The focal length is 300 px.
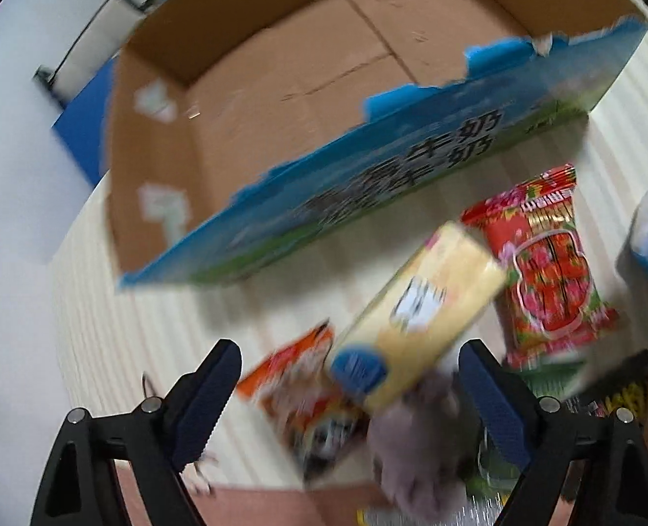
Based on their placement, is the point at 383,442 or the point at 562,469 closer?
the point at 562,469

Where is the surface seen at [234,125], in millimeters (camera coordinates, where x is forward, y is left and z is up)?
(230, 78, 116)

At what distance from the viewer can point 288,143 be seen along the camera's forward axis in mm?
207

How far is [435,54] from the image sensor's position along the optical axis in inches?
6.67

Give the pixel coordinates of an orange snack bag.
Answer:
[298,396]

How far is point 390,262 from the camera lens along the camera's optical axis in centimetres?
18.5

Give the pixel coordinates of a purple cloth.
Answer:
(420, 454)

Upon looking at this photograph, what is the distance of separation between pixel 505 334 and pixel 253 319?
175 mm

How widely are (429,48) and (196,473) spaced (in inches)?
17.48

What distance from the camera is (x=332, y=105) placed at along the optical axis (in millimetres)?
196

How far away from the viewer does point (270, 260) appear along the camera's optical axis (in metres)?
0.20

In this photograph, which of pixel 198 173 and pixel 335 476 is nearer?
pixel 335 476

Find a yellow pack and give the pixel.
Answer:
[420, 308]

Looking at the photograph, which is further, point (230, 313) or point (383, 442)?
point (230, 313)

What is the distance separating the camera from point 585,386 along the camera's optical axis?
12.7 centimetres

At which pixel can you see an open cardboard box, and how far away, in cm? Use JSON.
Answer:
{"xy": [298, 73], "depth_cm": 21.1}

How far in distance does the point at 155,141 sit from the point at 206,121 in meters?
0.06

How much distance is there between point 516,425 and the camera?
0.190 ft

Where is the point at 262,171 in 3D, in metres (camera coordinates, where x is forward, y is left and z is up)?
(0.213, 0.046, 0.067)

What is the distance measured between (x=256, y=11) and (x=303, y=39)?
3.14 inches

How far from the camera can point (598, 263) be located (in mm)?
133
